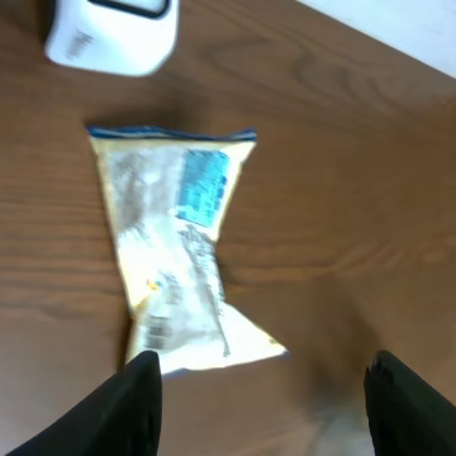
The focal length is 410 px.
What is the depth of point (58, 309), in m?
0.315
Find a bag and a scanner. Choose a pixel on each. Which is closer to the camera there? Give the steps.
Bag: at (175, 247), depth: about 32.1 cm
Scanner: at (113, 31), depth: about 29.1 cm
Comparison: 29.1 < 32.1
Closer: scanner
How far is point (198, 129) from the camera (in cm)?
40.6
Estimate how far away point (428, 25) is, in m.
0.598
